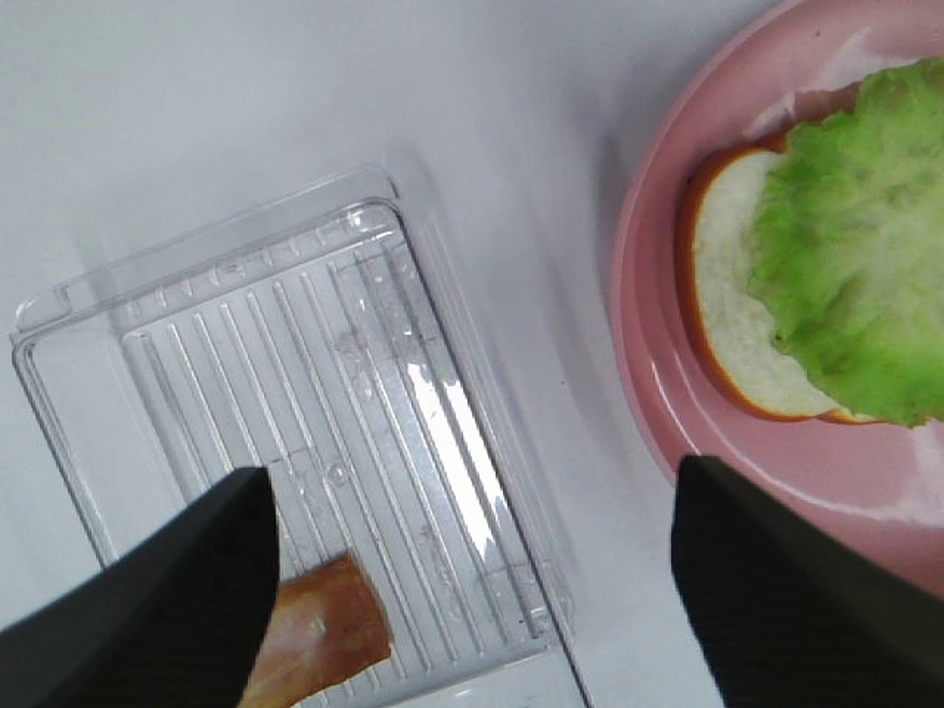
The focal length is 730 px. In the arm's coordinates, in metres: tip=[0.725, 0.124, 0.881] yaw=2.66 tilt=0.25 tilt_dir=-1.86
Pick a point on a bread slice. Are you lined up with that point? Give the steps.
Bread slice: at (729, 325)
Going straight down, the gripper lands at: (481, 357)
Offset right in the picture ≈ 0.084 m
Offset up in the picture ≈ 0.017 m
Picture right, in the arm's axes = (cos(yaw), sin(yaw)) = (cos(2.66), sin(2.66)) = (-0.886, 0.463)
Picture up, in the arm's axes = (-sin(yaw), cos(yaw)) = (-0.463, -0.886)
Move = offset right × picture right + offset up × picture up = 0.084 × (-0.886, 0.463) + 0.017 × (-0.463, -0.886) = (-0.082, 0.024) m
Target = tip + move = (0.725, 0.124) + (-0.082, 0.024) = (0.643, 0.148) m
Distance to move = √((-0.082)² + 0.024²) = 0.085 m
Lined up (within 0.02 m)? 0.085 ≥ 0.02, so no
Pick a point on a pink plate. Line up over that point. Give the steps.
Pink plate: at (866, 483)
Going straight down, the gripper lands at: (481, 357)
Offset right in the picture ≈ 0.141 m
Offset up in the picture ≈ -0.041 m
Picture right, in the arm's axes = (cos(yaw), sin(yaw)) = (cos(2.66), sin(2.66)) = (-0.886, 0.463)
Picture up, in the arm's axes = (-sin(yaw), cos(yaw)) = (-0.463, -0.886)
Move = offset right × picture right + offset up × picture up = 0.141 × (-0.886, 0.463) + (-0.041) × (-0.463, -0.886) = (-0.106, 0.102) m
Target = tip + move = (0.725, 0.124) + (-0.106, 0.102) = (0.619, 0.226) m
Distance to move = √((-0.106)² + 0.102²) = 0.147 m
Lined up to begin with (within 0.02 m)? 0.147 ≥ 0.02, so no
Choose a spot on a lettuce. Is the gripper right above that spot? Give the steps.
Lettuce: at (847, 235)
Going straight down, the gripper lands at: (481, 357)
Offset right in the picture ≈ 0.117 m
Offset up in the picture ≈ 0.048 m
Picture right, in the arm's axes = (cos(yaw), sin(yaw)) = (cos(2.66), sin(2.66)) = (-0.886, 0.463)
Picture up, in the arm's axes = (-sin(yaw), cos(yaw)) = (-0.463, -0.886)
Move = offset right × picture right + offset up × picture up = 0.117 × (-0.886, 0.463) + 0.048 × (-0.463, -0.886) = (-0.126, 0.012) m
Target = tip + move = (0.725, 0.124) + (-0.126, 0.012) = (0.599, 0.136) m
Distance to move = √((-0.126)² + 0.012²) = 0.127 m
Lined up (within 0.02 m)? 0.127 ≥ 0.02, so no
